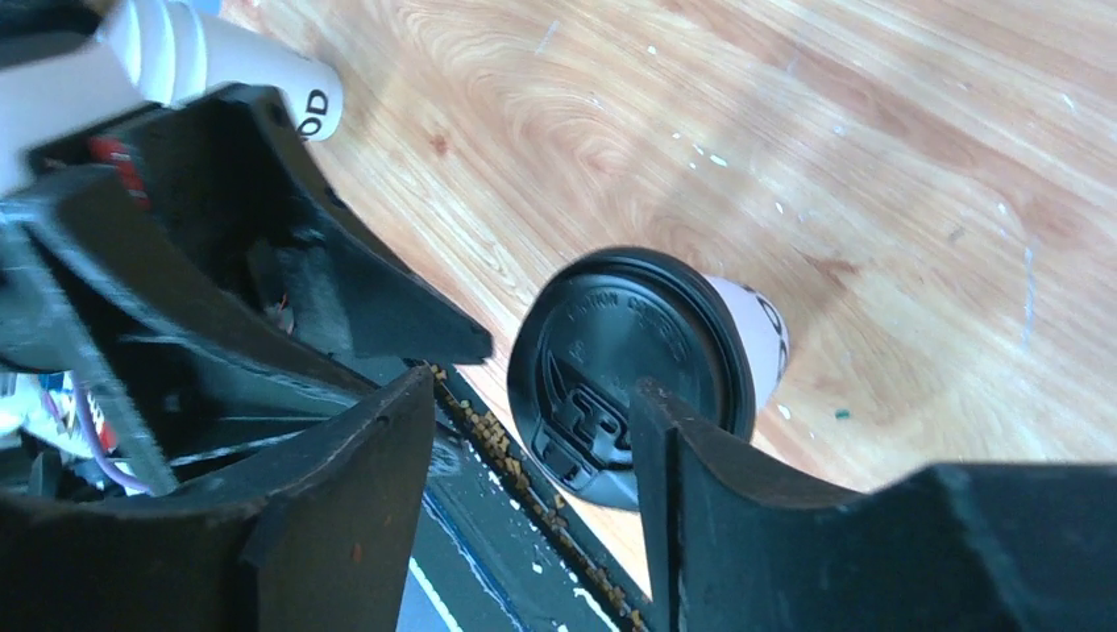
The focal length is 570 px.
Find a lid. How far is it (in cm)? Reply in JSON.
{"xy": [630, 321], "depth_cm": 17.8}
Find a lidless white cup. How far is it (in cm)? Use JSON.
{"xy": [187, 53], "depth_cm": 34.4}
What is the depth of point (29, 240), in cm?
11.1
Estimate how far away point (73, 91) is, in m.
0.141
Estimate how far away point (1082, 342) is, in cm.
20.4
